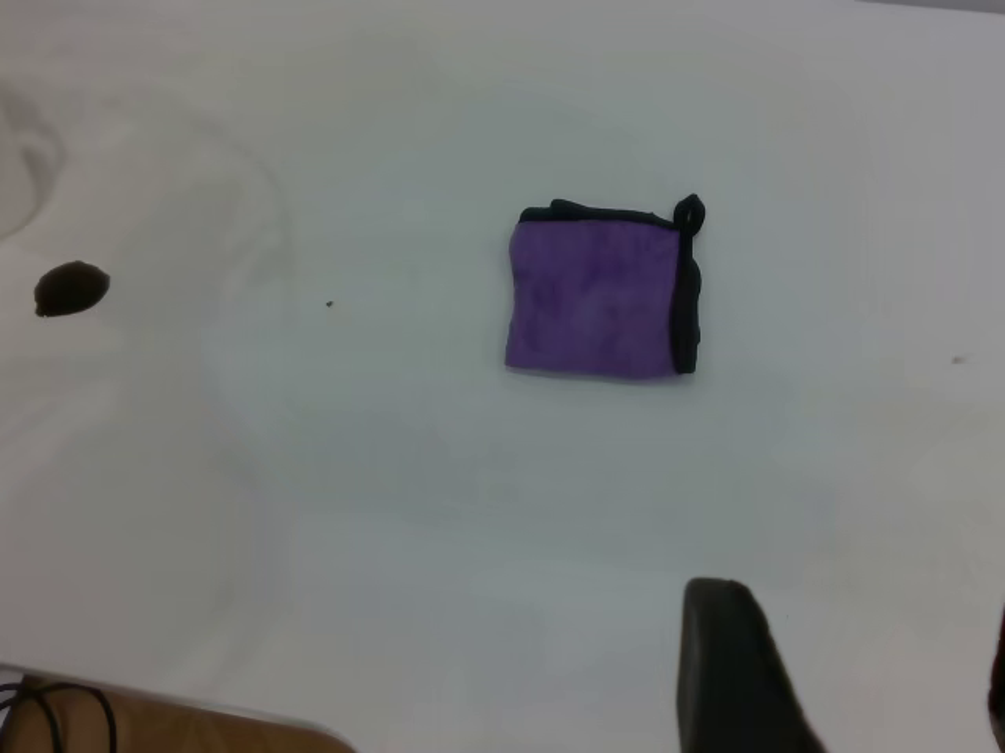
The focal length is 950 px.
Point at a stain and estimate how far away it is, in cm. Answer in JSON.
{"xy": [73, 286], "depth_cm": 60.4}
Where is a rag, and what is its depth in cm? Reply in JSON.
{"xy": [602, 295], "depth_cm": 56.6}
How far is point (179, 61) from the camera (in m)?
0.711
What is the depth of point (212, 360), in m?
0.569
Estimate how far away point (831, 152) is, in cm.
63.5
